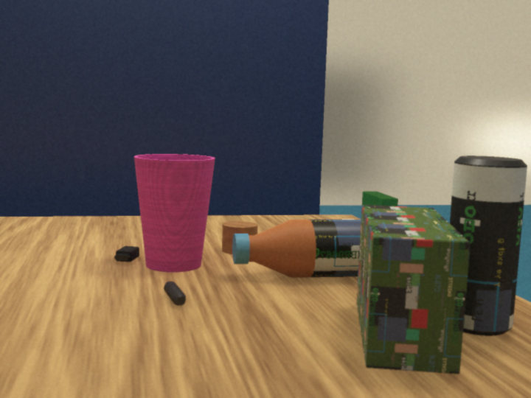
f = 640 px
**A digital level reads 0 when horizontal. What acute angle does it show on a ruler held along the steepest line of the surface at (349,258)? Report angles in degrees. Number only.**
83

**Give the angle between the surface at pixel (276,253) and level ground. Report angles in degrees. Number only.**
88

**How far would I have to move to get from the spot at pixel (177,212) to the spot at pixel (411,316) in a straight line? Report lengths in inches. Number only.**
11.4

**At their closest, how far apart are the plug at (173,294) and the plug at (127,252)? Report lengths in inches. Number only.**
4.3

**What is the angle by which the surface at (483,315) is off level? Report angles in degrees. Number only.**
90

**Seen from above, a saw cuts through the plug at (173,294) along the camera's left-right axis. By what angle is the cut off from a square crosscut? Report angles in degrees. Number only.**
21

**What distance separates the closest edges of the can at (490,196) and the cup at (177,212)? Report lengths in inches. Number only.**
9.6

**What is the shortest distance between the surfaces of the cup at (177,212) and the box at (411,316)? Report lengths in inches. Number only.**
6.7

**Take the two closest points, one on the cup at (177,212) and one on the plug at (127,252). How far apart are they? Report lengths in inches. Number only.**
0.7

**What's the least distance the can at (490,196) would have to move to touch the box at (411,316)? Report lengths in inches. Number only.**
0.3

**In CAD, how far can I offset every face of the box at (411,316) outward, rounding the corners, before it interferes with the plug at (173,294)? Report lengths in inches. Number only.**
5.6

